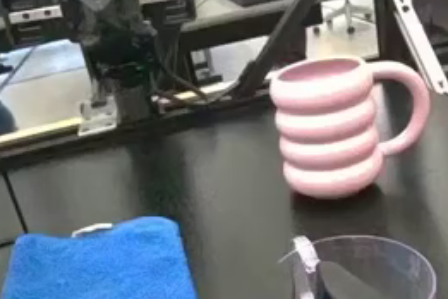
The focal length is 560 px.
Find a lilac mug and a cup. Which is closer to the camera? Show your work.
Lilac mug: at (330, 146), depth ≈ 45.5 cm
Cup: at (383, 263), depth ≈ 25.2 cm
Depths: 25.2 < 45.5
Closer to the camera: cup
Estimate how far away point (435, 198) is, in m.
0.452
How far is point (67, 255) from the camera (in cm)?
46.2
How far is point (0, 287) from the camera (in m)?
0.447
